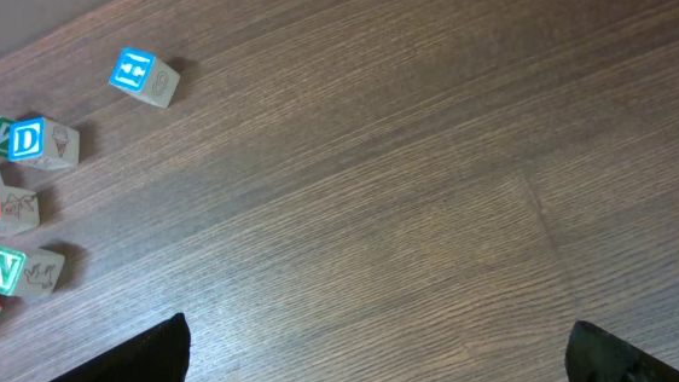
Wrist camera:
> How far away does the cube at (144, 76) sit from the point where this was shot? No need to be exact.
Its depth is about 29 centimetres.
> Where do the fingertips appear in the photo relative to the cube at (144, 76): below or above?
The fingertips appear below the cube at (144, 76) in the photo.
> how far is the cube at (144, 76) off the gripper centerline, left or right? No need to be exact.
Roughly 17 centimetres to the left for the cube at (144, 76).
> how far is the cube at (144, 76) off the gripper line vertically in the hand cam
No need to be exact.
Target offset 3 centimetres up.
